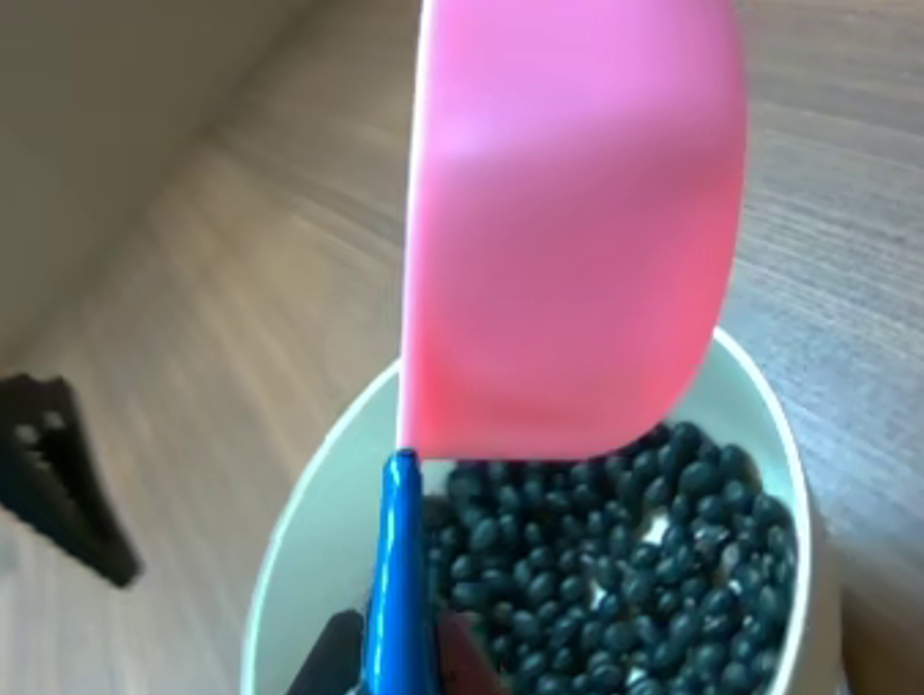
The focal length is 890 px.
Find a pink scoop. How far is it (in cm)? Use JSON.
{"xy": [580, 102], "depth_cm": 9.1}
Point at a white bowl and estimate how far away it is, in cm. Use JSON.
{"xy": [313, 581], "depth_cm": 29.4}
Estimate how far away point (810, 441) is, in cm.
29.3
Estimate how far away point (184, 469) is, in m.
0.56
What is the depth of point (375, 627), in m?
0.07
